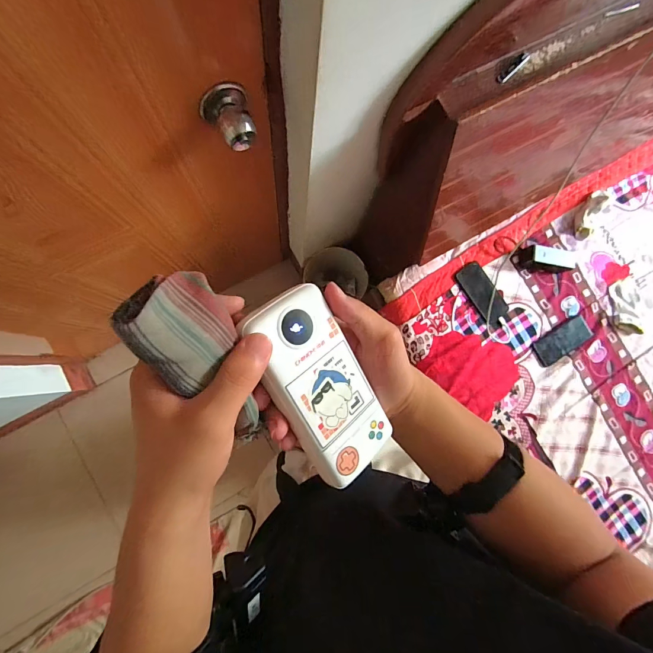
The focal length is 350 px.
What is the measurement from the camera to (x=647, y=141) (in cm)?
103.3

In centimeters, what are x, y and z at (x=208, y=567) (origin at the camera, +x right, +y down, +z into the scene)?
(-8.6, 17.7, 25.4)

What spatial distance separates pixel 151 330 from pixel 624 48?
0.84 m

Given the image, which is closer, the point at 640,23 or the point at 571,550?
the point at 571,550

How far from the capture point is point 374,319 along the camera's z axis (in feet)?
0.83

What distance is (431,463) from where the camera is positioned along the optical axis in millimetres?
307

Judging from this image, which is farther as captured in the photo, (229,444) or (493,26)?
(493,26)

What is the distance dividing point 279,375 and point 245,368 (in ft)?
0.09

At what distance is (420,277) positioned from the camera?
2.968 feet

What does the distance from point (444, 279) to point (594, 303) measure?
44.0 cm

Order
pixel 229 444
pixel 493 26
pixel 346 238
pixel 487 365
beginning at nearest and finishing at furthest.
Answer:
pixel 229 444 < pixel 493 26 < pixel 487 365 < pixel 346 238

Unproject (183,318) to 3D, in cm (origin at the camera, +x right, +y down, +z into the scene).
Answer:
(-7.5, -0.4, 18.2)

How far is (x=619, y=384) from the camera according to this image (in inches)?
37.44

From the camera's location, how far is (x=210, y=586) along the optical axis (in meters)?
0.26

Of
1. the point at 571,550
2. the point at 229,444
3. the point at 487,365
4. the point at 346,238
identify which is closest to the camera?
the point at 229,444

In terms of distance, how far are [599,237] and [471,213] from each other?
1.262ft

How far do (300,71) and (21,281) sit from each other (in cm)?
68.6

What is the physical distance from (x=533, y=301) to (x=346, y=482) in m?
0.89

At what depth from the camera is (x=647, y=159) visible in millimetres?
1017

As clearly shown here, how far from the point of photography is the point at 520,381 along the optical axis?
0.93 m

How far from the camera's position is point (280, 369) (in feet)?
0.73

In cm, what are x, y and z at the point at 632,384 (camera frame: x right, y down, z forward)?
(84.3, 16.1, 95.6)
